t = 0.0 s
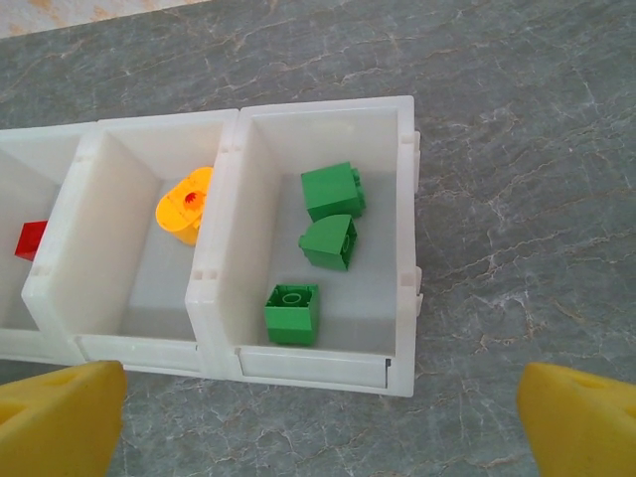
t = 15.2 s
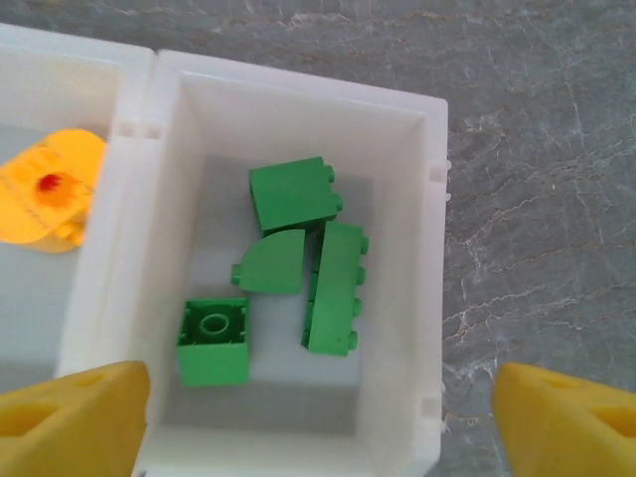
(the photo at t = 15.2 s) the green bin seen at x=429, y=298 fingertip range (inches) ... 2.7
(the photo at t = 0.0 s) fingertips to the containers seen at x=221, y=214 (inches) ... 6.7
